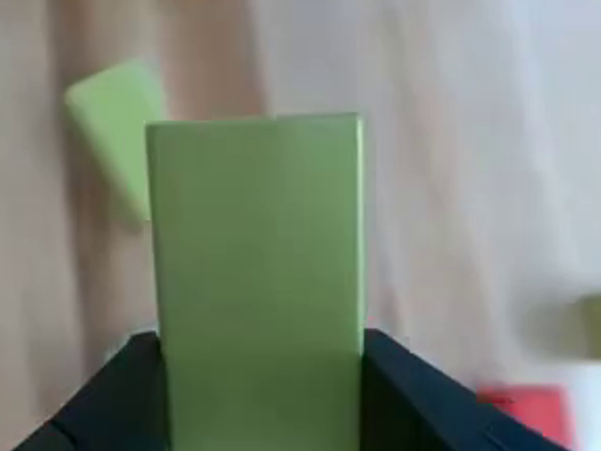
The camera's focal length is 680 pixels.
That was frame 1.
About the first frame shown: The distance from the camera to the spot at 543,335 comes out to 33 centimetres.
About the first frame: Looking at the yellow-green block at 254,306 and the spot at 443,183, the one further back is the spot at 443,183.
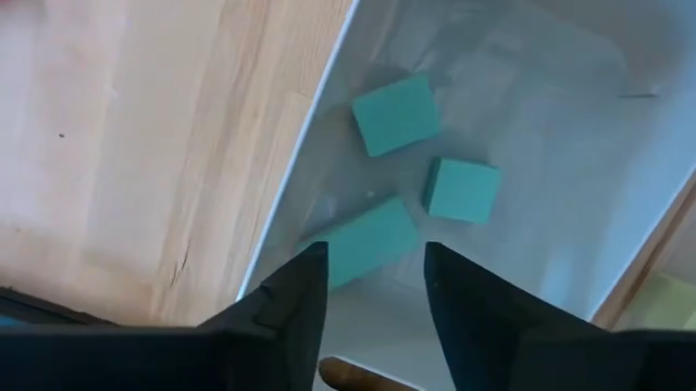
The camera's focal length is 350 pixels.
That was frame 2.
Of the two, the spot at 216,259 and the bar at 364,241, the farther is the spot at 216,259.
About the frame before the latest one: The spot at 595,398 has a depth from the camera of 34 centimetres.
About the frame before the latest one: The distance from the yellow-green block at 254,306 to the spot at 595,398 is 29 centimetres.
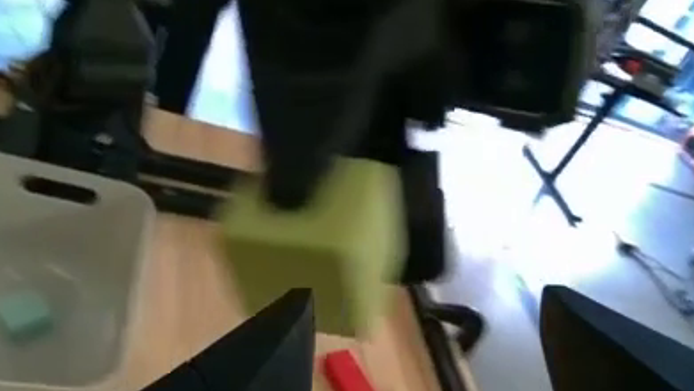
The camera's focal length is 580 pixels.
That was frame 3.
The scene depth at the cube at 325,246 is 12 centimetres.
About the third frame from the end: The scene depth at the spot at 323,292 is 9 centimetres.
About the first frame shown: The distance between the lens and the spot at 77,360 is 24 centimetres.
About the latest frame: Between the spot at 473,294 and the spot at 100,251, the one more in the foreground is the spot at 100,251.
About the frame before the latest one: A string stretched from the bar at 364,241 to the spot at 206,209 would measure 9 centimetres.
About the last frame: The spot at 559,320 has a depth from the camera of 9 centimetres.
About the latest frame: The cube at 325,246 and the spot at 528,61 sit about 12 centimetres from each other.
